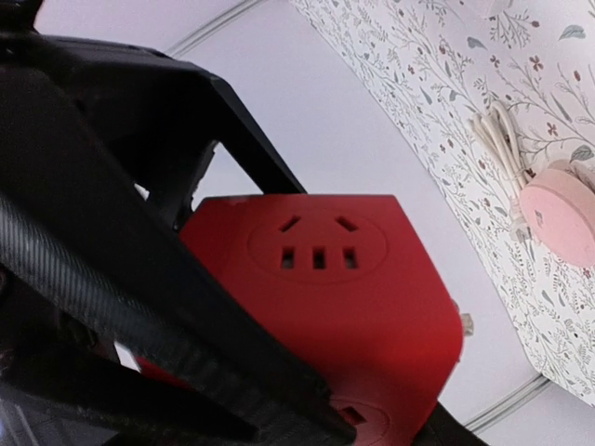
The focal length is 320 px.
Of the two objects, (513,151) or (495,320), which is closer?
(513,151)

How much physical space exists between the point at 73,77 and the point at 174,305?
4.1 cm

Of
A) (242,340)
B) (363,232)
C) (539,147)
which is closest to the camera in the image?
(242,340)

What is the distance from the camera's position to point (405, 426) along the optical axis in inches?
2.03

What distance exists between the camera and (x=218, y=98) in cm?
8.6

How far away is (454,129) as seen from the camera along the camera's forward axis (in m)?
0.40

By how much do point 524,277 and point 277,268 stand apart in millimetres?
508

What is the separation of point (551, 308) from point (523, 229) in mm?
174

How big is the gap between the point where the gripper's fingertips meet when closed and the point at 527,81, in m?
0.29

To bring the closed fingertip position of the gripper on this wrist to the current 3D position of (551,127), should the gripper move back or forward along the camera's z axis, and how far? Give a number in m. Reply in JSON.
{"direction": "forward", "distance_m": 0.116}

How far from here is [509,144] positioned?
0.28 metres

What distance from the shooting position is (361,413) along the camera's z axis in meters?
0.05

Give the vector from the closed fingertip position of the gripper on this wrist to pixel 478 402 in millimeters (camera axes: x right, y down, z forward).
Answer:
(394, 344, 432)

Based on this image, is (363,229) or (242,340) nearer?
(242,340)

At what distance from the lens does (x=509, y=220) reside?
0.38 metres

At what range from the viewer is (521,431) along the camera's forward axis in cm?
40.8

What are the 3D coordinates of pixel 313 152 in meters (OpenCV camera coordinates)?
(0.041, -0.142, 0.674)

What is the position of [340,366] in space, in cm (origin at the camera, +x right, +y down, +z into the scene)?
(0.7, 2.3, 4.5)

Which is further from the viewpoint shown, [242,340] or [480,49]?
[480,49]

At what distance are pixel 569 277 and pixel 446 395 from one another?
0.40m

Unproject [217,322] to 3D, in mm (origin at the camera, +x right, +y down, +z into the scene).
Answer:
(-10, 14, 40)

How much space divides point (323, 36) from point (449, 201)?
49.0cm

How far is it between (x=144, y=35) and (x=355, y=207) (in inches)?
35.13

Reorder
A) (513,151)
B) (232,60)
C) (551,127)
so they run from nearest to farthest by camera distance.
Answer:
(551,127) < (513,151) < (232,60)

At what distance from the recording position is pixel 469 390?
53.4 cm

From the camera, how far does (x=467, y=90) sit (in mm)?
312

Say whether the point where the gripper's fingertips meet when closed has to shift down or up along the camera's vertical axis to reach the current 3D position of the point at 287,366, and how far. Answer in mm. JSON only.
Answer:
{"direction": "up", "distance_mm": 30}
